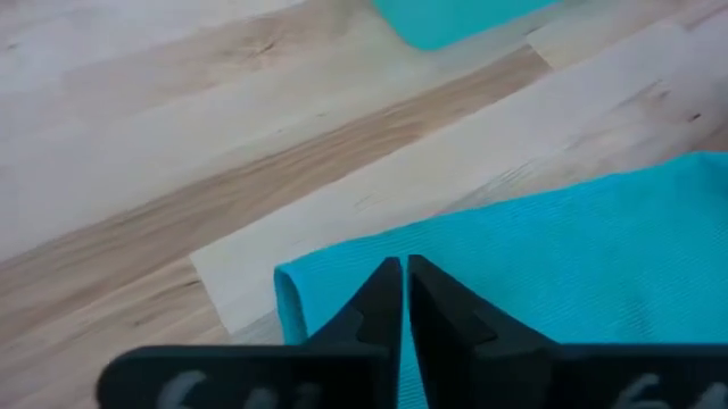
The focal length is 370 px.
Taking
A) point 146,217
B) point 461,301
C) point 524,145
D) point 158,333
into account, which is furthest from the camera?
point 524,145

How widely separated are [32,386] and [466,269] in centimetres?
18.8

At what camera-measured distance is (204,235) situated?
0.179 meters

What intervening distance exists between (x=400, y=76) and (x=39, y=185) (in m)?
0.207

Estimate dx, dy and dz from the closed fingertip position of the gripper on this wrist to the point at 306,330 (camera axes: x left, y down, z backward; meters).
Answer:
(0.036, 0.033, -0.047)

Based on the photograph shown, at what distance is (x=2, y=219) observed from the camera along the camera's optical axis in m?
0.167

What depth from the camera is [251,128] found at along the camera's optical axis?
0.208 m

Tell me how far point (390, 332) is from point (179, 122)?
0.190m

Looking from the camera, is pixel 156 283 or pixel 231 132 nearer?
pixel 156 283

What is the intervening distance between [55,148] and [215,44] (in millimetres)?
106

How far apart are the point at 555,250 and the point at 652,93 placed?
0.180m

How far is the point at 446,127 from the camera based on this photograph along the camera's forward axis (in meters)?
0.230

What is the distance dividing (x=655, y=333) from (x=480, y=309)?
0.583 ft

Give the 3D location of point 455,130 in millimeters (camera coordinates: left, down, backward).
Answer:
(-55, -49, -231)

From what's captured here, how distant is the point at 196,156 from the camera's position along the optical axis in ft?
0.642

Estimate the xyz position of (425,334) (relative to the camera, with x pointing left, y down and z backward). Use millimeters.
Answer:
(-13, 28, -82)

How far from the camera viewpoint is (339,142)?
0.701 ft

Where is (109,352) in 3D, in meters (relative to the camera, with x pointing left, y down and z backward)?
(0.108, 0.060, -0.152)

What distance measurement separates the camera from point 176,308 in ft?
0.536

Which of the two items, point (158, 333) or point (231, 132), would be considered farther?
point (231, 132)

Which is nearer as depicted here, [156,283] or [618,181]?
[156,283]

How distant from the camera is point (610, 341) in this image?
182 mm

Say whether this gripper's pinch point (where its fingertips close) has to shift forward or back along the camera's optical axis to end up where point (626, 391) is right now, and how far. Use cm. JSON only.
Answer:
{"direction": "back", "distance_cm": 7.4}

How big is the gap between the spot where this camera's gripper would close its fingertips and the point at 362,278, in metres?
0.057

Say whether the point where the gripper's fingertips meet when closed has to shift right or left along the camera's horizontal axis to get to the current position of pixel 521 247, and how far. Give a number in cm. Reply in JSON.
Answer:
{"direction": "right", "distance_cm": 6.9}

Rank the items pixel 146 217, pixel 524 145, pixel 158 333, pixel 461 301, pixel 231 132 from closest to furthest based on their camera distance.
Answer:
1. pixel 461 301
2. pixel 158 333
3. pixel 146 217
4. pixel 231 132
5. pixel 524 145

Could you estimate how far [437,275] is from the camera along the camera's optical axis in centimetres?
9.0
